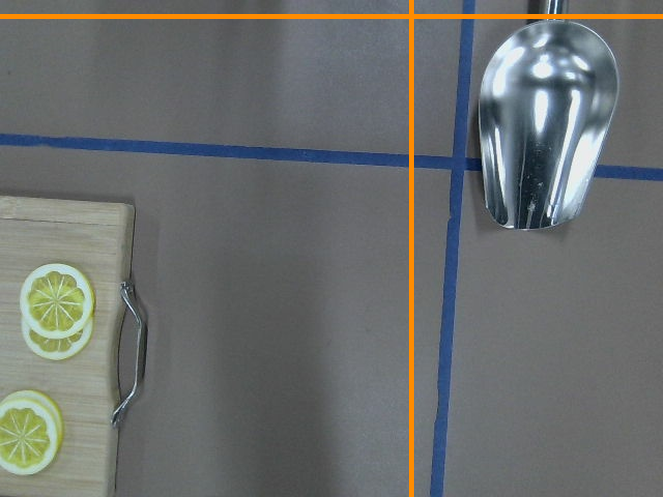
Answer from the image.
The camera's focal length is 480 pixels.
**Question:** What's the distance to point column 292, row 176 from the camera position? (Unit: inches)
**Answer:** 15.4in

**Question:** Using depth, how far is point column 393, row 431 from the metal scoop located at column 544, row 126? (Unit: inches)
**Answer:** 10.3in

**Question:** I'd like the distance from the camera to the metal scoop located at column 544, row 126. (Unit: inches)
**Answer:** 14.0in

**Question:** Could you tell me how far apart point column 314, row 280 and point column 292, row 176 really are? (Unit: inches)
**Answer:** 3.4in

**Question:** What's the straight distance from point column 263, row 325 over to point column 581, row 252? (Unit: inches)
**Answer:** 10.2in

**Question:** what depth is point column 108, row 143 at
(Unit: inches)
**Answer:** 15.7in

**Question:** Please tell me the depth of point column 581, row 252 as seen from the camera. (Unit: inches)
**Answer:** 14.9in

